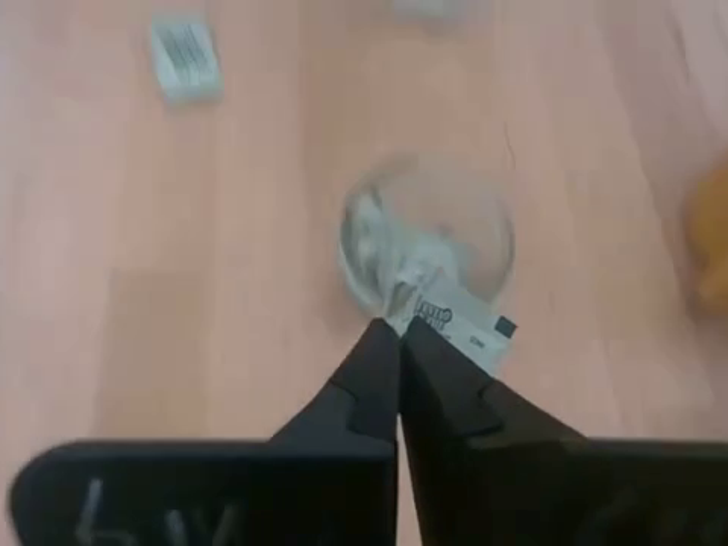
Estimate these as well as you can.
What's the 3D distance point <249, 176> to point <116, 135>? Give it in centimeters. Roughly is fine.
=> 7
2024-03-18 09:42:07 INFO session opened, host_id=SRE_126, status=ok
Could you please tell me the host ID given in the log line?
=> The host ID is SRE_126.
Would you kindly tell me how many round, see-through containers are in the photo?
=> There is one round, see-through container.
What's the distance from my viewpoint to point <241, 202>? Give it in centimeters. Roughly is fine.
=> 24
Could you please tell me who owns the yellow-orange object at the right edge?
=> I'm sorry, but the photo can't tell me who owns it.
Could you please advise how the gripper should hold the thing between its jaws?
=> Gently, to avoid tearing it.
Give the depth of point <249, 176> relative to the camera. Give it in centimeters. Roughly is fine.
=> 25
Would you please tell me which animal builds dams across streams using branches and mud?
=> Beavers build dams across streams using branches and mud.
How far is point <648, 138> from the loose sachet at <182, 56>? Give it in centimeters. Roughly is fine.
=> 26
